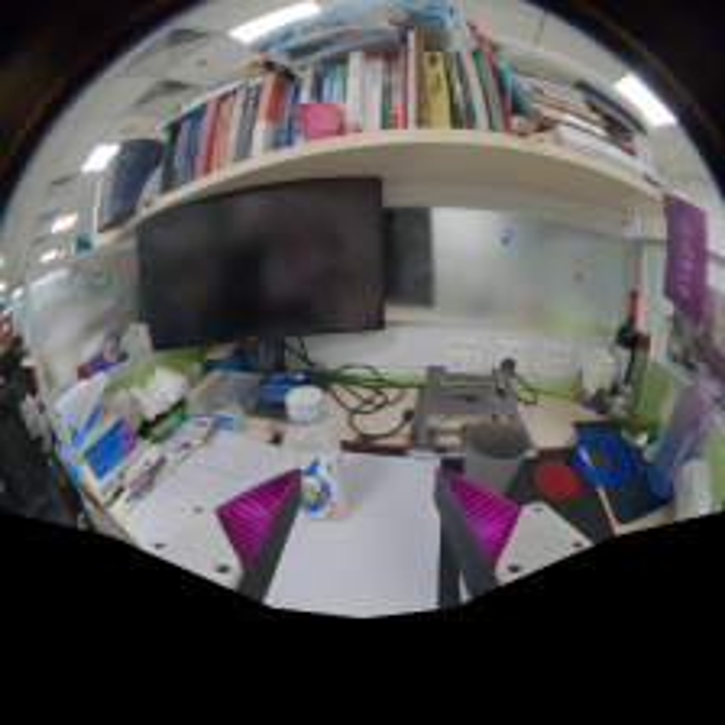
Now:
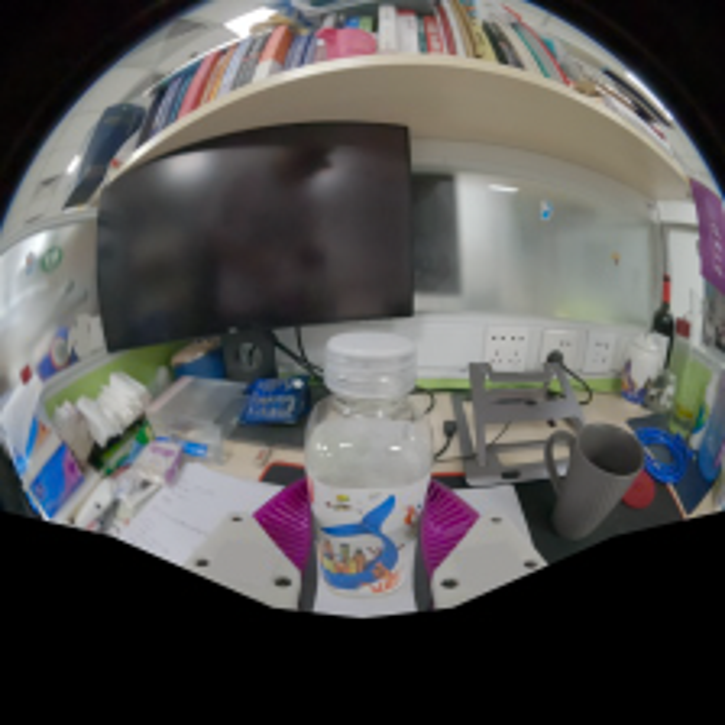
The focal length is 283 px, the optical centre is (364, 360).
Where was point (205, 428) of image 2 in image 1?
[231, 407]
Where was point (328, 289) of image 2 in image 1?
[320, 309]
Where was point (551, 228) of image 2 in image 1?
[513, 250]
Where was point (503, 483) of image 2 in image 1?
[433, 457]
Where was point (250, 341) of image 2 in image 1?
[266, 344]
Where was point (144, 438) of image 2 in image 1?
[184, 415]
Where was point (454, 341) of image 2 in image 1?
[421, 346]
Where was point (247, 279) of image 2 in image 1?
[261, 302]
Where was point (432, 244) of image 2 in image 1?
[405, 268]
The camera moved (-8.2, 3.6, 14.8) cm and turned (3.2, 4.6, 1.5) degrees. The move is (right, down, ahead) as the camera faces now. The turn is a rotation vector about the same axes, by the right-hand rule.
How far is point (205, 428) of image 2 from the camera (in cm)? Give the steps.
Match in image 1: (231, 407)
Lens distortion: too large to triangulate
Estimated depth ≈ 33.0 cm
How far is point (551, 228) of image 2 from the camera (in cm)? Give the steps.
Match in image 1: (513, 250)
Lens distortion: too large to triangulate
Estimated depth ≈ 39.4 cm
